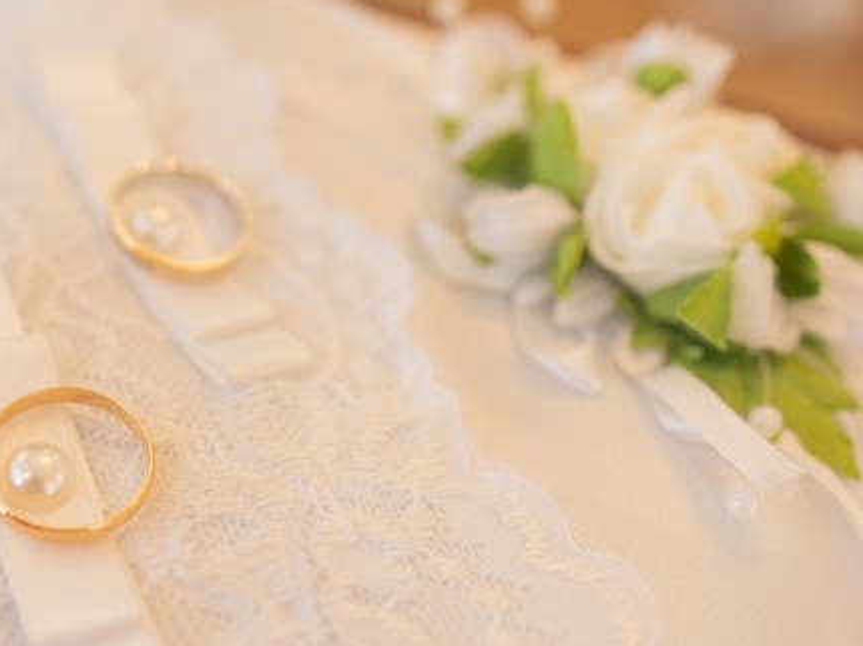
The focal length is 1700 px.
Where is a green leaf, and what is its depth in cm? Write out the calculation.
Pixel: (815, 426)
Opposite edges: (773, 372), (859, 478)
Size in pixels = √((859 − 773)² + (478 − 372)²) = 136 px
True size ≈ 1.8 cm
Depth = focal length × true size / size in pixels = 1700 × 1.8 / 136 = 22.5 cm
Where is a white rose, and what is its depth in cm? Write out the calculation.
Pixel: (673, 213)
Opposite edges: (589, 231), (779, 191)
Size in pixels = √((779 − 589)² + (231 − 191)²) = 194 px
True size ≈ 2.6 cm
Depth = focal length × true size / size in pixels = 1700 × 2.6 / 194 = 22.8 cm
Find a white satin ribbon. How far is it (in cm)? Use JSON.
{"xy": [47, 574], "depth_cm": 19.4}
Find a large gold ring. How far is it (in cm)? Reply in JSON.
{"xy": [51, 468], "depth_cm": 20.0}
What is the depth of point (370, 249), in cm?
24.2
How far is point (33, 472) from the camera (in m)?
0.199
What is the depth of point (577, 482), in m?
0.219
